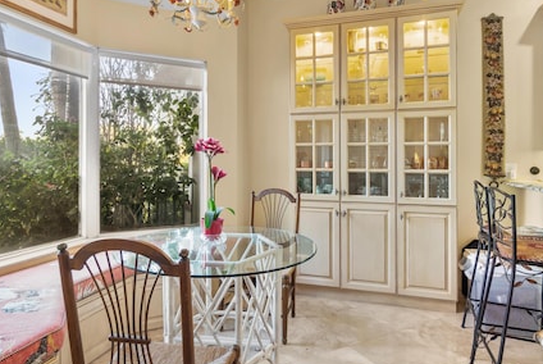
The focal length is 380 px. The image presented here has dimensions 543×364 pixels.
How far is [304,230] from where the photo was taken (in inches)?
139

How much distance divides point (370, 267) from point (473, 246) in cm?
85

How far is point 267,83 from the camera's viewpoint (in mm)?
3762

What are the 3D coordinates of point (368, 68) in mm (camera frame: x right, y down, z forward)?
(843, -1000, 3330)

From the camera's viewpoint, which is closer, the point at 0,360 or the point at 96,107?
the point at 0,360

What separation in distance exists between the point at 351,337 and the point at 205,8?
7.72ft

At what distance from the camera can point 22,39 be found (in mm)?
2327

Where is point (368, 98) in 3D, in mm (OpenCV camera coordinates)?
(841, -741, 3336)

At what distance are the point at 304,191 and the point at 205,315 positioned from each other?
1.80m

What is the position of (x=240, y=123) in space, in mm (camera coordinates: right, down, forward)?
(-305, -564, 3604)

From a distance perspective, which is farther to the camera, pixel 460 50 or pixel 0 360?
pixel 460 50

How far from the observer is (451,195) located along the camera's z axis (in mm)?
3197

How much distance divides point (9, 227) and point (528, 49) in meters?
4.09

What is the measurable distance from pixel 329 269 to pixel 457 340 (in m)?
1.10

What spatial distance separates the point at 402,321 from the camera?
10.1 ft

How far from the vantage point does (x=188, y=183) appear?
3332mm

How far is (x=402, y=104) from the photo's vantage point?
3.23 meters

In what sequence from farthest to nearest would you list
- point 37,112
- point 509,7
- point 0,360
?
point 509,7 > point 37,112 > point 0,360

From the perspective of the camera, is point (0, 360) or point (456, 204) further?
point (456, 204)

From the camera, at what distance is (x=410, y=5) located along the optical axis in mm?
3132

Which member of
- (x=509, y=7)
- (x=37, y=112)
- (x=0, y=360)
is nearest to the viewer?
(x=0, y=360)

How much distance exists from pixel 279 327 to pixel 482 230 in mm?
1403

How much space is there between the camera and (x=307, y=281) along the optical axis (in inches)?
140
